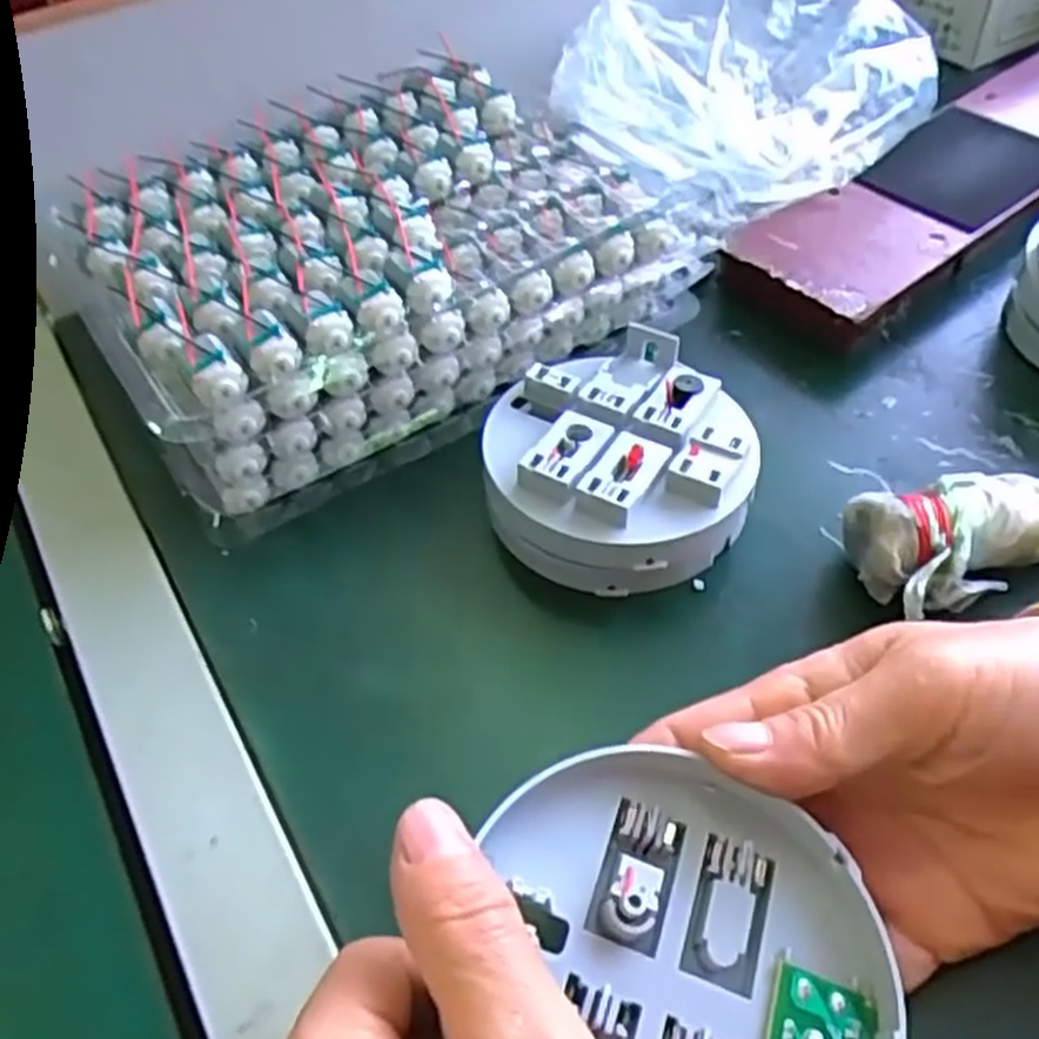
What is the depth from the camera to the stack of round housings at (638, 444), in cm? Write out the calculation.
Opposite edges: (481, 460), (761, 460)
Physical span across the view ~ 11.1 cm
Apparent span = 761 - 481 = 280 px
Focal length ~ 890 px
Distance = focal length * physical span / apparent span = 890 * 11.1 / 280 = 35.3 cm
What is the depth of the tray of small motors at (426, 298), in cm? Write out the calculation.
Opposite edges: (164, 458), (687, 205)
Physical span across the view ~ 27.8 cm
Apparent span = sqrt((687 - 164)**2 + (458 - 205)**2) = 581 px
Distance = focal length * physical span / apparent span = 890 * 27.8 / 581 = 42.6 cm
